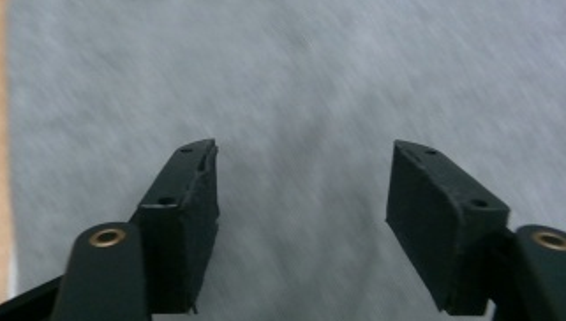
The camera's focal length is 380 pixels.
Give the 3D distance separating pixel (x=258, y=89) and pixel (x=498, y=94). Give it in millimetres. 90 millimetres
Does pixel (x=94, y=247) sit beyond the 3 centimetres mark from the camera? Yes
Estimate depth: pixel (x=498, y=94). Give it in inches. 6 inches
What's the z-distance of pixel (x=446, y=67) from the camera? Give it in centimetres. 15 centimetres
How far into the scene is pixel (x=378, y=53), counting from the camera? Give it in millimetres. 153 millimetres
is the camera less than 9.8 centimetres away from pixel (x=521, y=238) Yes
